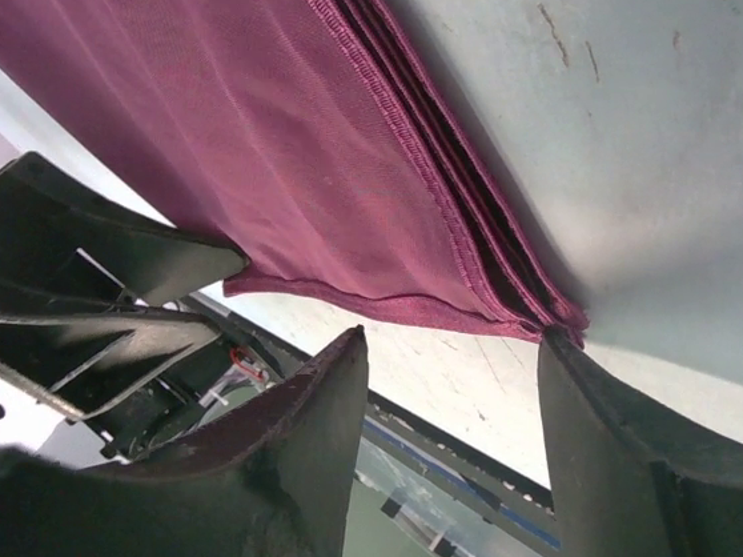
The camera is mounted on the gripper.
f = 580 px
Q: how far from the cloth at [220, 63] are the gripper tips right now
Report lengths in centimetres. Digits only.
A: 9.2
